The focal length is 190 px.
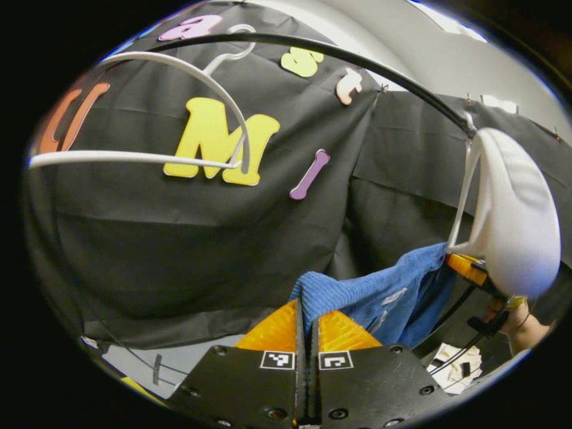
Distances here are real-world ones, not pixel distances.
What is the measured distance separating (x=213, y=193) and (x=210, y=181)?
0.146 feet

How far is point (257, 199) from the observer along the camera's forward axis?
0.641 metres

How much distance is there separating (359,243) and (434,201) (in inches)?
17.60

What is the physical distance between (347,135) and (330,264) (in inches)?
31.13

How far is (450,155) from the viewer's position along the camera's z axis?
55.1 centimetres

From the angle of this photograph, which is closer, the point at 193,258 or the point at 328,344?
the point at 328,344

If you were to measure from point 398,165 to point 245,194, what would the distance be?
69.1 centimetres

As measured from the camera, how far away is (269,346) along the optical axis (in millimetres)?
75

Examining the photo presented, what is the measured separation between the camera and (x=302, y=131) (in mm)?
641

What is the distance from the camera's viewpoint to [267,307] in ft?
3.212

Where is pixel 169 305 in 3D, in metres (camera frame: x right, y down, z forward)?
(-0.525, 0.437, 0.627)

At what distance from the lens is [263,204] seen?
2.174ft

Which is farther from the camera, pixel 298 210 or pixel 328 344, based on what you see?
pixel 298 210

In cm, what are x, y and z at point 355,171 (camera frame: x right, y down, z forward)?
(35.3, -25.6, 91.2)

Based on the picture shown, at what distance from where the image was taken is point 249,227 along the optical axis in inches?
27.02

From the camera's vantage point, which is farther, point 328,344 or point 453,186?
point 453,186

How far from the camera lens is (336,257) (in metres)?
1.011
